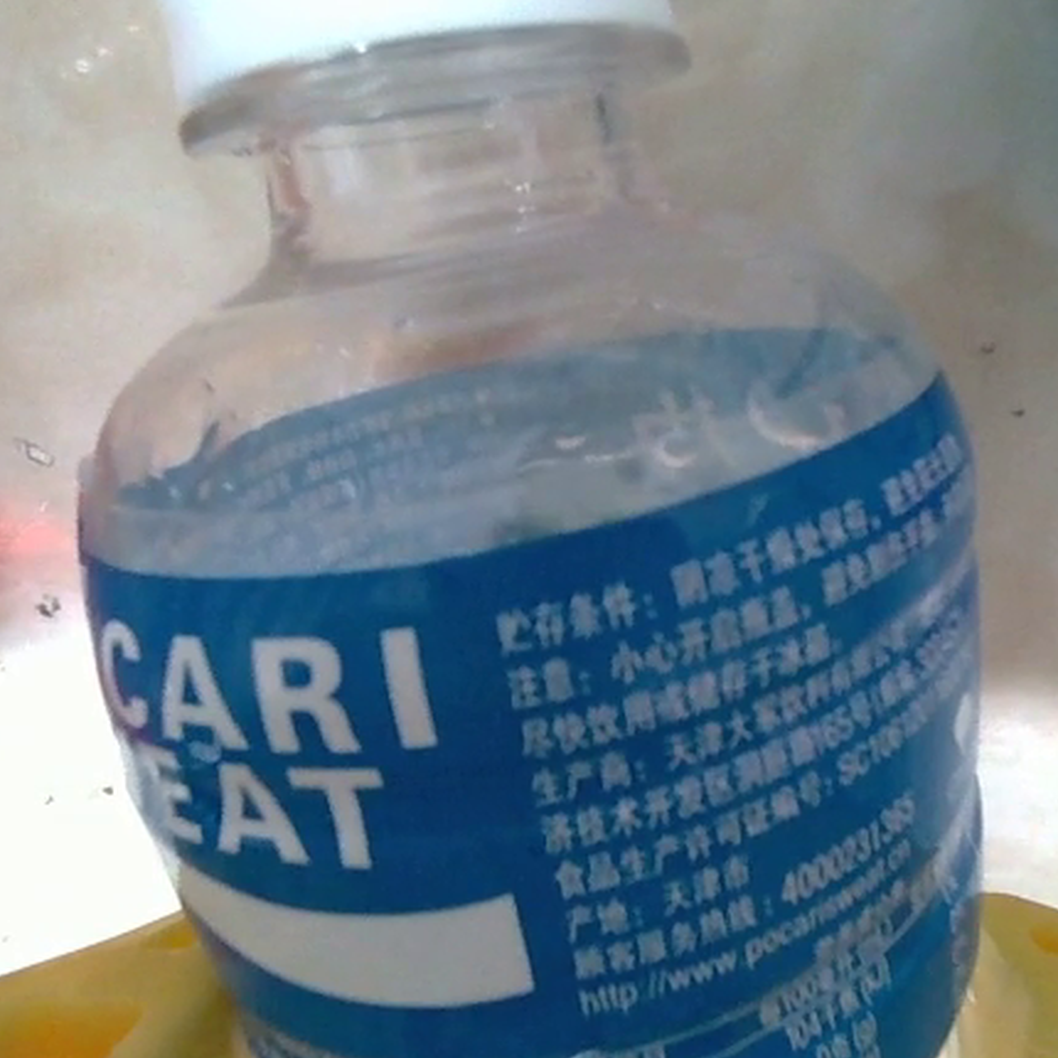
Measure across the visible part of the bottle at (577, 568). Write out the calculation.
Actual size ≈ 5.9 cm
Opposite edges: (87, 568), (973, 568)
Apparent size = 973 - 87 = 886 px
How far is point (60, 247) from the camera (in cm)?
9.6
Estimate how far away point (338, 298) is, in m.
0.065
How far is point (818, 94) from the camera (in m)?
0.092
